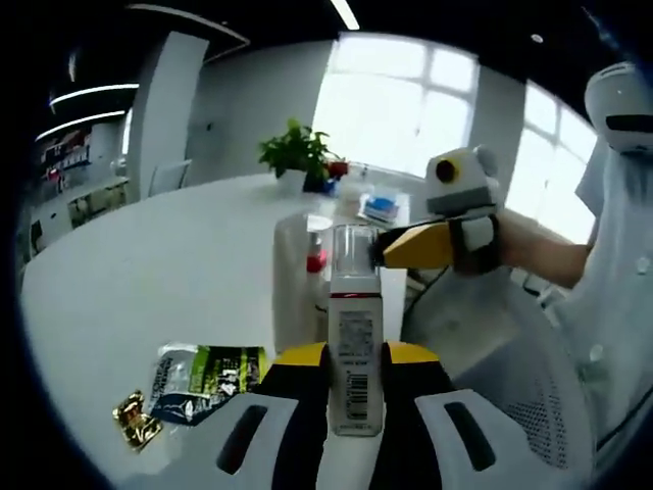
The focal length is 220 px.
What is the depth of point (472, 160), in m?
0.170
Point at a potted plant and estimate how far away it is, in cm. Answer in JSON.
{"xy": [296, 153], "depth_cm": 88.0}
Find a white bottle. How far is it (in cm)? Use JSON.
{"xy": [355, 357], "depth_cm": 10.0}
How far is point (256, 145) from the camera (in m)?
2.227
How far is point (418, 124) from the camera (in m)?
1.914
